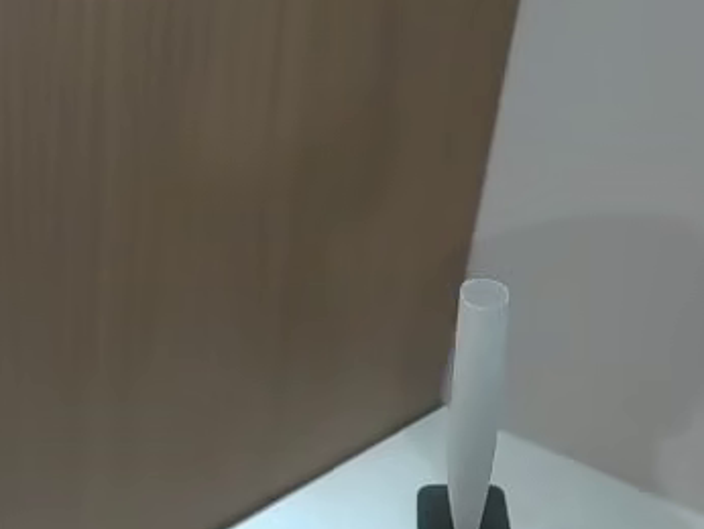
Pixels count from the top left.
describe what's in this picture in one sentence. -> a pale, rounded stick-like piece with a dark part at its base points up in front of a brown wood-look panel, a plain grey wall and a white surface.
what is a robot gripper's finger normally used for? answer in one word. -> grasping
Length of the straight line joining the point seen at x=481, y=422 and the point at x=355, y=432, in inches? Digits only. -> 23.7
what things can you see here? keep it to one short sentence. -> there's a brown wood-look panel, a grey wall, a white surface and a pale upright piece with a dark base.
